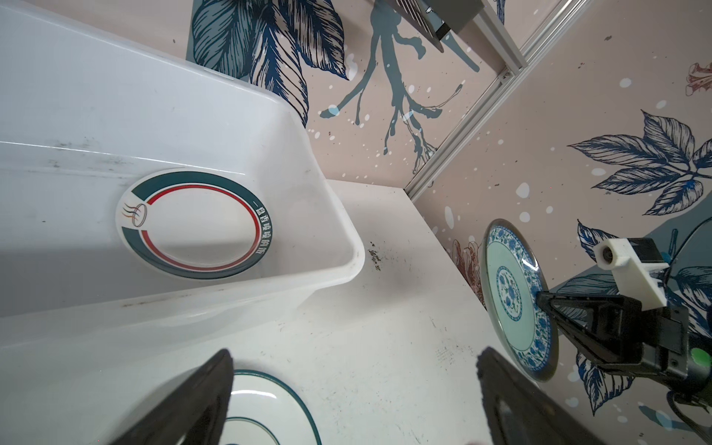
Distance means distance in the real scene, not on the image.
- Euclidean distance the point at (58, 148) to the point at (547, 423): 19.4 inches
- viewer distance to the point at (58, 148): 12.0 inches
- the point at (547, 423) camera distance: 2.4 inches
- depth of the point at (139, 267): 10.9 inches
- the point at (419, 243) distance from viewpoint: 25.6 inches
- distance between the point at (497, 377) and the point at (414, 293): 17.6 inches
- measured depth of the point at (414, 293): 20.1 inches
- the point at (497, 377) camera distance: 3.2 inches
